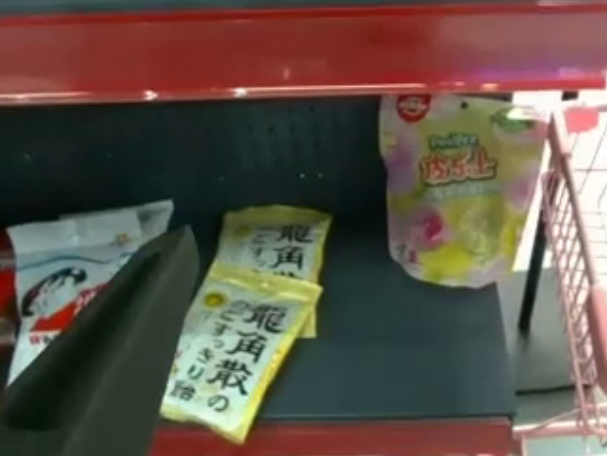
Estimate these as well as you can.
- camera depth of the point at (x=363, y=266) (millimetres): 719
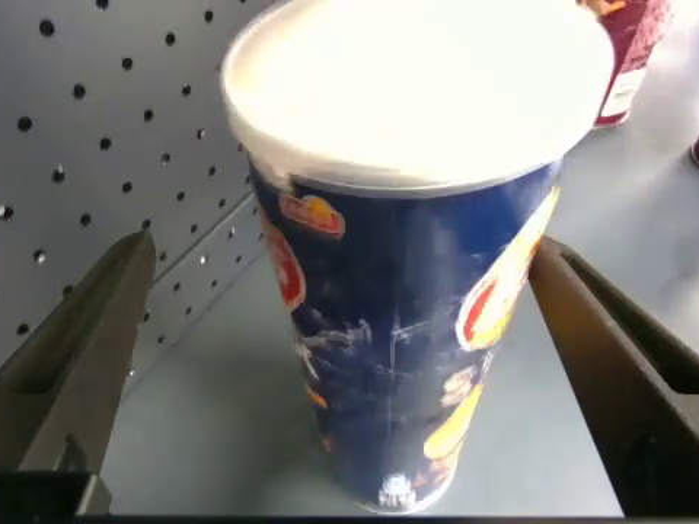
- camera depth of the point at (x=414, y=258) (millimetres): 94
